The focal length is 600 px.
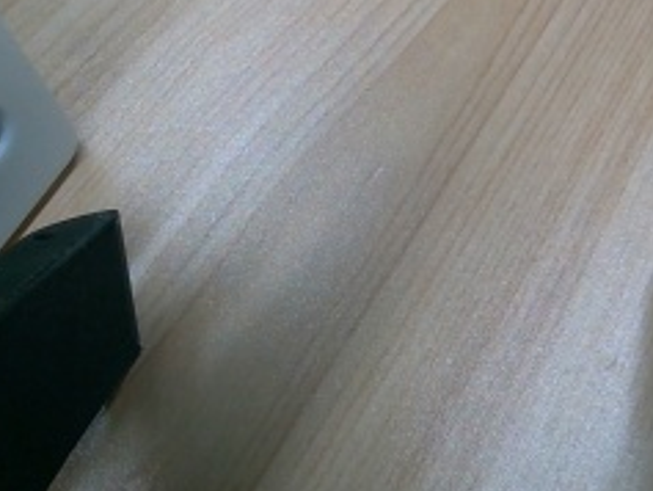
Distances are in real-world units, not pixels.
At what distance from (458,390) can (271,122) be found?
0.196 feet

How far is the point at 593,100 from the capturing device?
4.40 inches

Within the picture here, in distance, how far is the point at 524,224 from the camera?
10.3cm

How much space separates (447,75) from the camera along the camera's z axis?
0.12 metres

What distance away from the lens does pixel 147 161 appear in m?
0.11

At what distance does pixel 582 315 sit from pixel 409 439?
0.04 meters

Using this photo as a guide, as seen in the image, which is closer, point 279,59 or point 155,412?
point 155,412

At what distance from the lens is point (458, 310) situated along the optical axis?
0.10 m

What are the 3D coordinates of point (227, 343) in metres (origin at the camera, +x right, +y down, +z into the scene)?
(-0.016, 0.016, 0.099)

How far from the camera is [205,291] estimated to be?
10.3 cm

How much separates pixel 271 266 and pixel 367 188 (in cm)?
2.2

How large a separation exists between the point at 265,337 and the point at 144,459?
0.03 meters

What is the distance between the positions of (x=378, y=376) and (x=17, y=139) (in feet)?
0.22

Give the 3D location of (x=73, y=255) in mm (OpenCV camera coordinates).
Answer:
(-31, 1, 76)

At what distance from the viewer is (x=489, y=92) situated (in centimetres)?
11.4

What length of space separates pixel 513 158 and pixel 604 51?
3.3cm

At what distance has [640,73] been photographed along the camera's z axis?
0.11 metres

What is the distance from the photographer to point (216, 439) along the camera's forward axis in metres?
0.09

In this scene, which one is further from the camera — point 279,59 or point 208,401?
point 279,59

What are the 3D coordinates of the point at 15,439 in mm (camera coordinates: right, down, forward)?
(-33, 21, 66)
